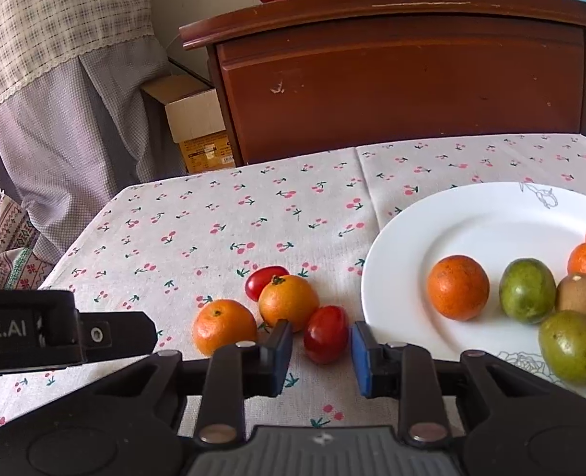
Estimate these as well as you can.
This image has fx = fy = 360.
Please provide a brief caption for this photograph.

Gripper among small fruit-like items on a table

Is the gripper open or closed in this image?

The gripper is at least partly open, with a gap between its jaws.

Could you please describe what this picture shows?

A black gripper reaches over a table with a floral cloth, on which small red and orange fruit-like items lie beside a white plate holding more orange, green and brown ones, with a reddish-brown wooden piece of furniture behind.

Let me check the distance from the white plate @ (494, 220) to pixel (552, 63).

The Euclidean distance from the white plate @ (494, 220) to pixel (552, 63) measures 25.4 cm.

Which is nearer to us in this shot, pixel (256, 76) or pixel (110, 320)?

Measured from the camera, the closer of pixel (256, 76) and pixel (110, 320) is pixel (110, 320).

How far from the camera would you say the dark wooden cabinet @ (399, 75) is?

The dark wooden cabinet @ (399, 75) sits 33.5 cm from the camera.

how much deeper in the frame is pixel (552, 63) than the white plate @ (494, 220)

The extra depth of pixel (552, 63) over the white plate @ (494, 220) is 7.6 cm.

